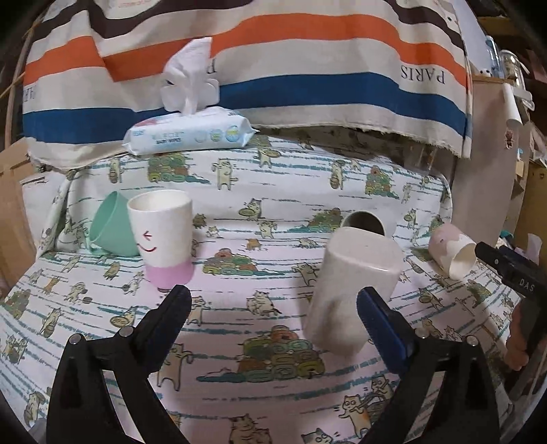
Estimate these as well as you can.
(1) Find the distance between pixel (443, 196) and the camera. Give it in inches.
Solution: Roughly 17.4 inches from the viewpoint.
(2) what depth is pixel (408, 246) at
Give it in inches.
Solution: It's 17.4 inches away.
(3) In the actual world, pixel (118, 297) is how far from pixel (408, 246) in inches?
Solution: They're about 22.9 inches apart.
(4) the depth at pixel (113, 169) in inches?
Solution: Roughly 10.8 inches.
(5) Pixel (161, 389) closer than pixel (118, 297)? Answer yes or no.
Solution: yes
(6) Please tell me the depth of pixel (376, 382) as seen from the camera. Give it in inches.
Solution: 5.2 inches.
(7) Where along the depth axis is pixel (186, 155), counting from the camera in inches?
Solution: Depth: 11.8 inches.
